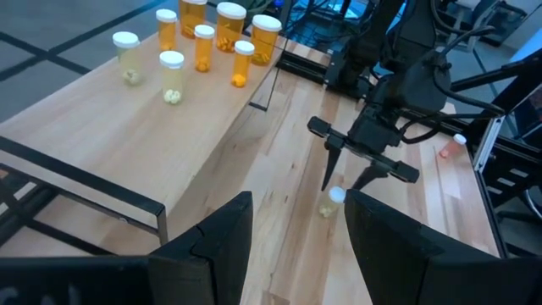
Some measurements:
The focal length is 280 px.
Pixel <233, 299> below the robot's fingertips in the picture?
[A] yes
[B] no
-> A
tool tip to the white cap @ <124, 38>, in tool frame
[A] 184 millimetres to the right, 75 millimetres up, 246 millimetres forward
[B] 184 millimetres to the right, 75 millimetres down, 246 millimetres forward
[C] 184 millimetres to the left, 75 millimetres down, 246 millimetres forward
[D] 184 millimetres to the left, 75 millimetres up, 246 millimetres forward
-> D
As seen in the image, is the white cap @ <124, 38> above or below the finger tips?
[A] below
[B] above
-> B
